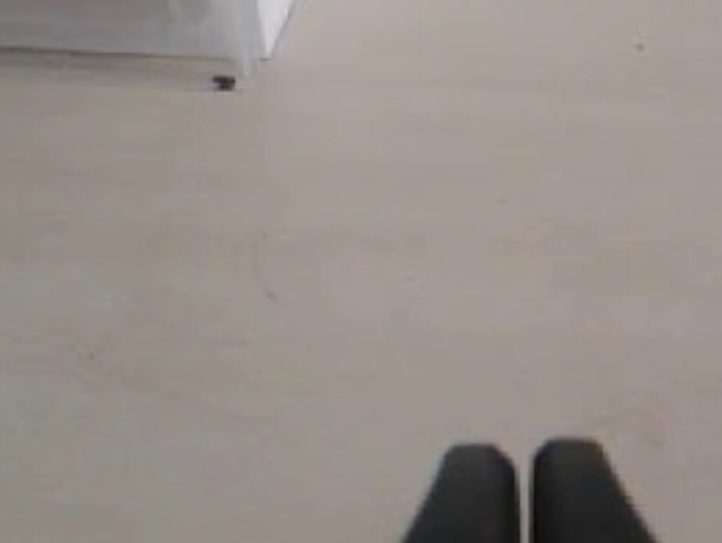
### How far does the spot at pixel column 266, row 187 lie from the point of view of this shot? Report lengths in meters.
0.436 meters.

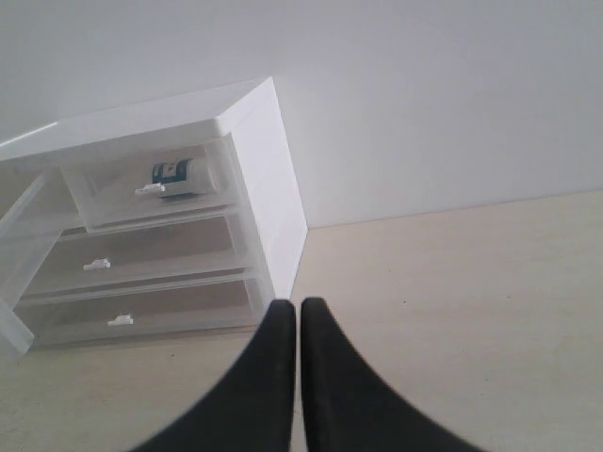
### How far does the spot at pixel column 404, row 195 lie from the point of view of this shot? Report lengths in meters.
0.674 meters.

